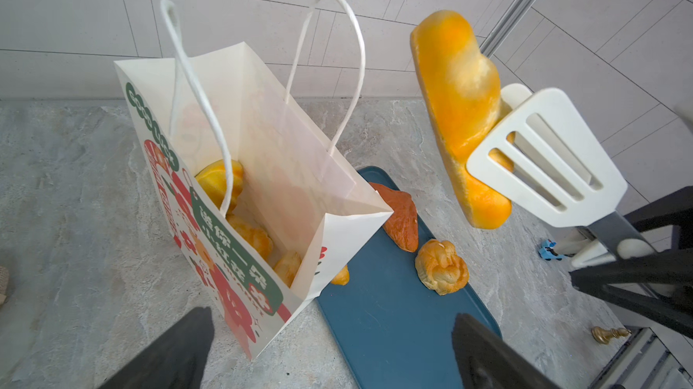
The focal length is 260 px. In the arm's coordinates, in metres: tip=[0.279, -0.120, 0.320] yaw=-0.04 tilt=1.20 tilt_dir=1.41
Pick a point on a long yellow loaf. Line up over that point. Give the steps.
Long yellow loaf: at (458, 104)
Spot straight below the gripper: (253, 386)
Error right in the image ≈ 0.055 m
Error up in the image ≈ 0.086 m
Image right, in the arm's axes = (cos(yaw), sin(yaw)) = (cos(-0.04), sin(-0.04)) = (0.999, -0.040)
Image up, in the arm's axes = (-sin(yaw), cos(yaw)) = (0.040, 0.999)
Move = error right * image right + error up * image up = 0.055 * (0.999, -0.040) + 0.086 * (0.040, 0.999) = (0.058, 0.084) m
Target = tip + move = (0.279, -0.120) + (0.058, 0.084) = (0.337, -0.036) m
Distance to move = sqrt(0.058^2 + 0.084^2) = 0.102 m
Lined up before moving (within 0.02 m)? 0.102 >= 0.02, so no
